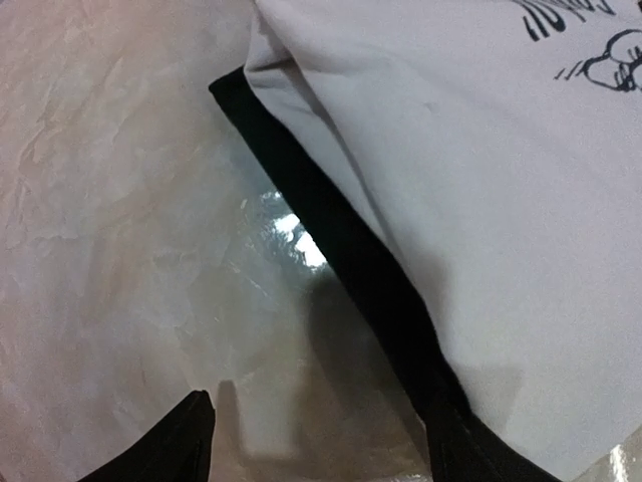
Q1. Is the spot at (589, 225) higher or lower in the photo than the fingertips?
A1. higher

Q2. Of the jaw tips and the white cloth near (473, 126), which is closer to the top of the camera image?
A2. the white cloth near (473, 126)

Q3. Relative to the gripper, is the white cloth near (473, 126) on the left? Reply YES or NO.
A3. NO

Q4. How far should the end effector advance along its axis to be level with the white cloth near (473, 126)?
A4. 5.4cm

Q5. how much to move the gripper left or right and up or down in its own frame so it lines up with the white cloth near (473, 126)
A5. 5.5cm right / 7.6cm up

